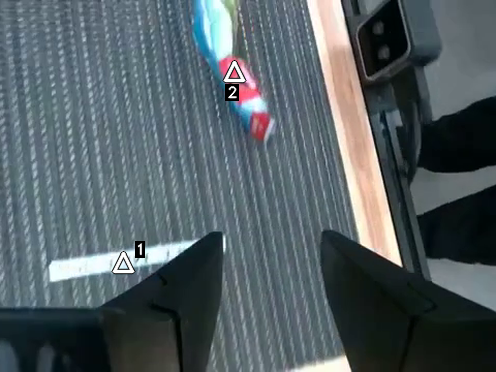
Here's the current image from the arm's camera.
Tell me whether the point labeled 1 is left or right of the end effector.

left

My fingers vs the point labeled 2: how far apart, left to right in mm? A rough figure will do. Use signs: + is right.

-17

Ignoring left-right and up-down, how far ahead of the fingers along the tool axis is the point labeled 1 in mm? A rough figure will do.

81

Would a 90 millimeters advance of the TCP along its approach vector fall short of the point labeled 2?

yes

